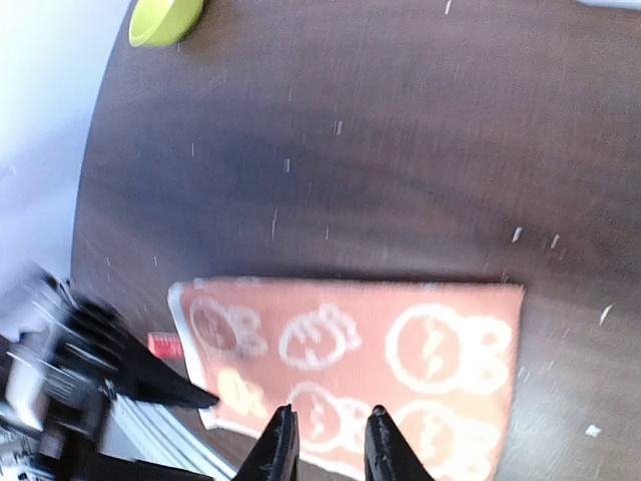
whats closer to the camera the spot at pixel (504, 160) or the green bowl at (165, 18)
the spot at pixel (504, 160)
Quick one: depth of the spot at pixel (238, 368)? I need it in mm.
243 mm
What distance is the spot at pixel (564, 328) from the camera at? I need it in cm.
14.2 cm
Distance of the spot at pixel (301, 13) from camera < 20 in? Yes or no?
yes
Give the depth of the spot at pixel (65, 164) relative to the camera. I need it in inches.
19.8 in
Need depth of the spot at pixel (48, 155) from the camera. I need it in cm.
47.1 cm
